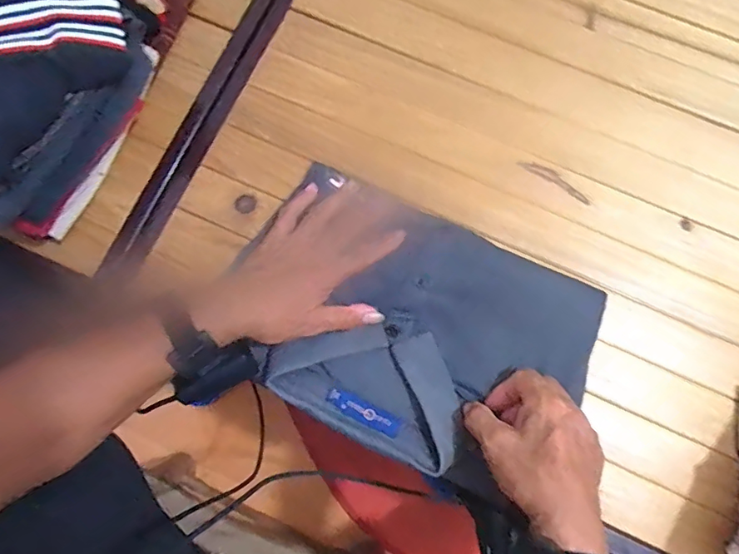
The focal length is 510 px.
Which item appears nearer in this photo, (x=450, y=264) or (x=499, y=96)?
(x=450, y=264)

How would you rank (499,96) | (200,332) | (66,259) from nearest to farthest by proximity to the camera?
(200,332) → (66,259) → (499,96)

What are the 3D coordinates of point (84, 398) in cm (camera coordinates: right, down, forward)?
(-19.2, 8.2, 34.4)

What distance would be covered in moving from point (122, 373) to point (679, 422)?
473 mm

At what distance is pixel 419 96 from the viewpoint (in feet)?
1.799

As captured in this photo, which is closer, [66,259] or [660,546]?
[660,546]

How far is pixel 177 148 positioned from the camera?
50.1 centimetres

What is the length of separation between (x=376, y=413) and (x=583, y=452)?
168 millimetres

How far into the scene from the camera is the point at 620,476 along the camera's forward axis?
463mm

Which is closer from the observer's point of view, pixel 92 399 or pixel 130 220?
pixel 92 399

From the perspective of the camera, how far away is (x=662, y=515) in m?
0.444

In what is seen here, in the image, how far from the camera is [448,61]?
0.545m

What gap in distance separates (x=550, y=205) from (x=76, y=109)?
438mm

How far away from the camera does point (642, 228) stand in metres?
0.501

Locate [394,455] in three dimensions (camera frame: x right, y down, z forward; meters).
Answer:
(0.022, 0.152, 0.434)

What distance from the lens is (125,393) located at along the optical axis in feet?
1.215

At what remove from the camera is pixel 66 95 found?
1.312 ft

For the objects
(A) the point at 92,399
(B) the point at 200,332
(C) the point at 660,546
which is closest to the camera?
(A) the point at 92,399

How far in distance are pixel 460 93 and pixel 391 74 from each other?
0.254 feet

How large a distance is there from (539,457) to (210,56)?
480 millimetres

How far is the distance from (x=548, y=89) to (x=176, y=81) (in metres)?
0.388

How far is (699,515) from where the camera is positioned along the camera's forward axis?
0.434 meters

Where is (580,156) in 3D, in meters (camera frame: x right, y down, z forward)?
(0.234, -0.133, 0.566)
